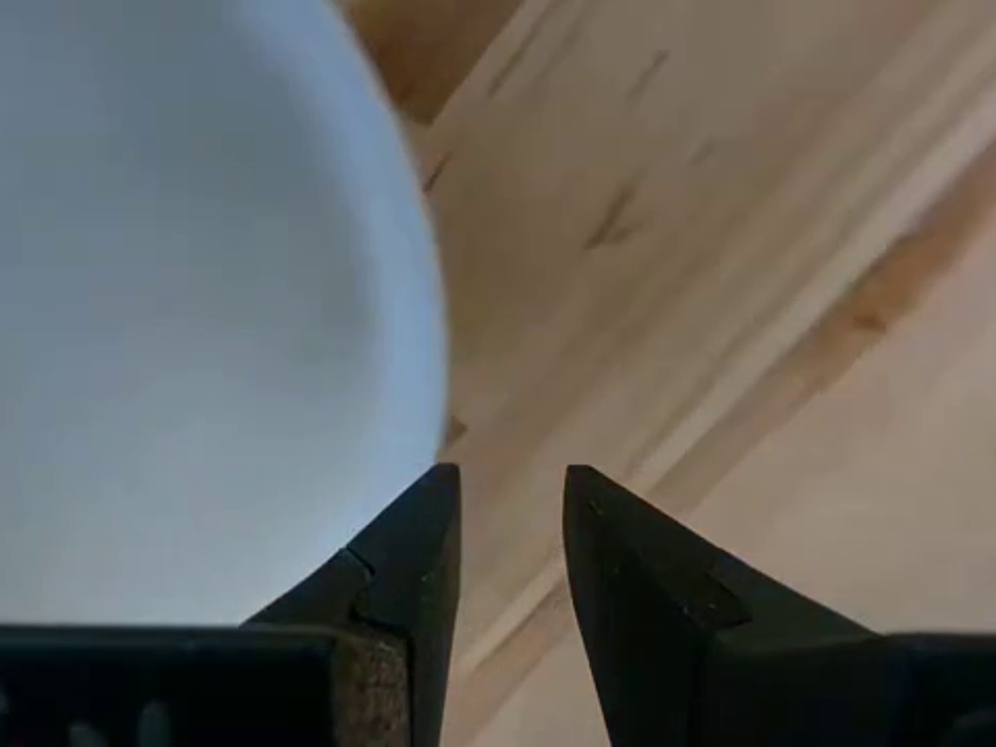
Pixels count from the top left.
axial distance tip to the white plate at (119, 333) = 1.8 cm
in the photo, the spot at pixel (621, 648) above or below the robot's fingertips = below
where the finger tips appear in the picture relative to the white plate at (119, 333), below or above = below
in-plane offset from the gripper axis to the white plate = left: 7.1 cm / up: 2.2 cm
